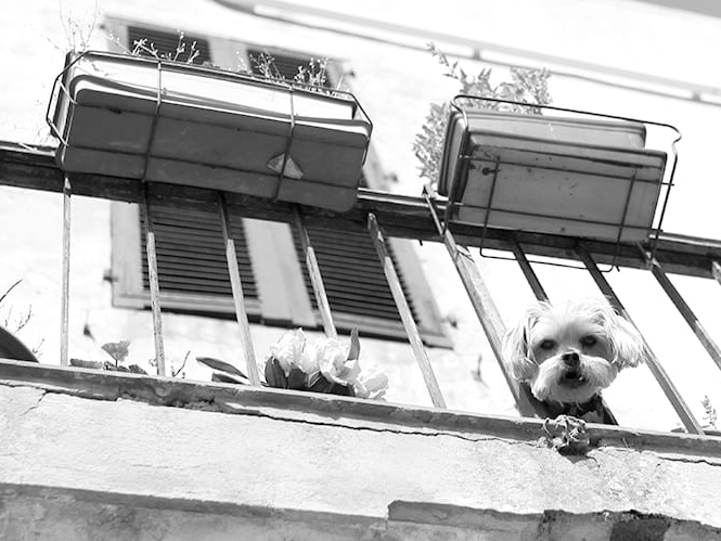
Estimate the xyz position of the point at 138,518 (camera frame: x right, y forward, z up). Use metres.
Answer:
(-0.48, 2.88, -0.53)

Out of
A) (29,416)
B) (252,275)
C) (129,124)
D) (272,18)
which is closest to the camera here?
(29,416)

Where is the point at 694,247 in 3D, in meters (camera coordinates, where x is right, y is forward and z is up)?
(1.24, 4.97, 0.08)

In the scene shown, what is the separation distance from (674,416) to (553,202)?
102 inches

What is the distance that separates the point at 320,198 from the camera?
4536mm

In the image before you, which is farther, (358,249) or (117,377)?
(358,249)

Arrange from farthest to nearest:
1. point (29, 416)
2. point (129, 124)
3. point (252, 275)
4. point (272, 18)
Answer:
point (272, 18) → point (252, 275) → point (129, 124) → point (29, 416)

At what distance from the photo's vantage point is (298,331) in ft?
11.9

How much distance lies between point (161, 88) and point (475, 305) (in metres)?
1.22

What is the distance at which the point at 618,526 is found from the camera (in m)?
3.10

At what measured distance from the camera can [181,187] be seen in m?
4.50

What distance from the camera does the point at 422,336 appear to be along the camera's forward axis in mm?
7029

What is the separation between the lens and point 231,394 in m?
3.13

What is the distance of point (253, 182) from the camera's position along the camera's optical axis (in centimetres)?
444

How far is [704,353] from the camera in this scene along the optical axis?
24.4 ft

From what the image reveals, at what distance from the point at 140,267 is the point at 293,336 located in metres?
3.48

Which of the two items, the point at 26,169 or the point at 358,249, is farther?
the point at 358,249

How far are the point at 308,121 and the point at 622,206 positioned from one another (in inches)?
46.2

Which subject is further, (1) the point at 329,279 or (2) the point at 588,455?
(1) the point at 329,279

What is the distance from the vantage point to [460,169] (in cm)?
460

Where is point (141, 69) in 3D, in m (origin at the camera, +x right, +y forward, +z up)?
(-0.72, 4.42, 0.66)

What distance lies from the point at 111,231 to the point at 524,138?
317 cm

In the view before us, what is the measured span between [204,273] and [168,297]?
0.30 meters
